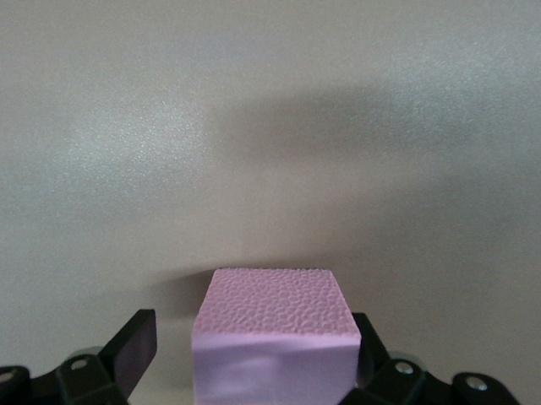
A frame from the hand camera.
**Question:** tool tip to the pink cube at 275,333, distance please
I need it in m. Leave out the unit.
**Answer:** 0.053

